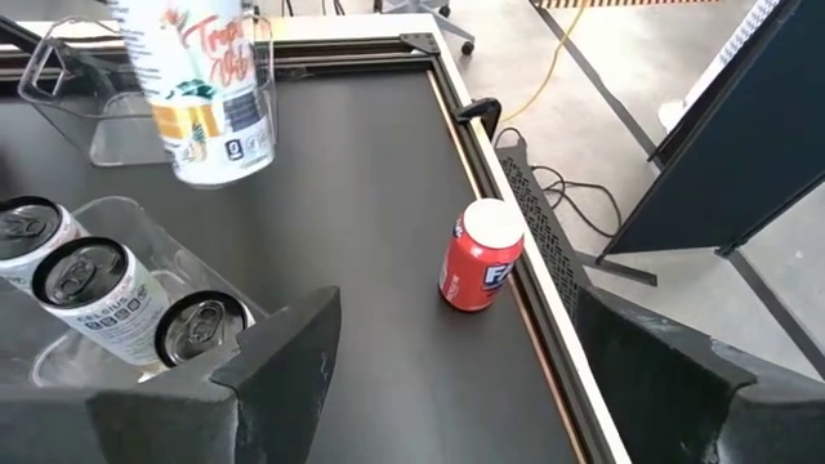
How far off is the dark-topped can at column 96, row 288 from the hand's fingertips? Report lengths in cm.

27.1 cm.

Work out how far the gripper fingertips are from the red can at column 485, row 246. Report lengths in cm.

25.6 cm.

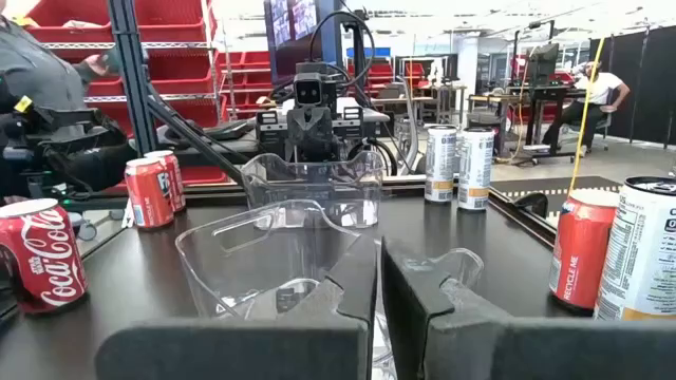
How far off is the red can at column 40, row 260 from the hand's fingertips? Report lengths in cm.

44.4 cm.

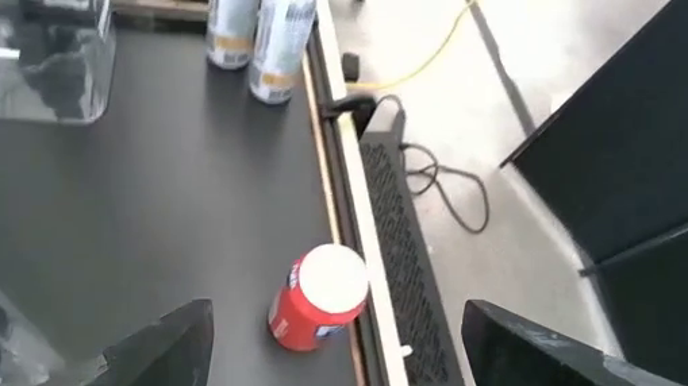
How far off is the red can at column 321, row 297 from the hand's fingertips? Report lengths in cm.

21.8 cm.

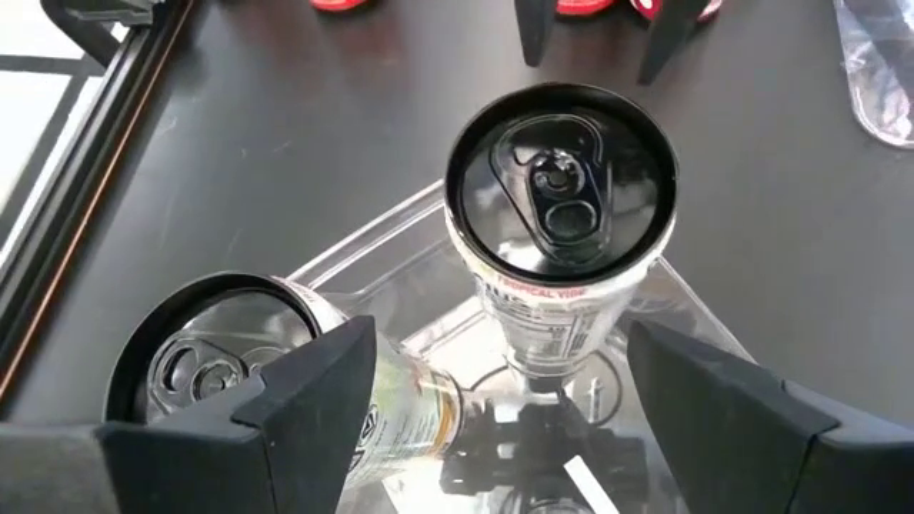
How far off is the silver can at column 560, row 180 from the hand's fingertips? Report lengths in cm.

4.0 cm.

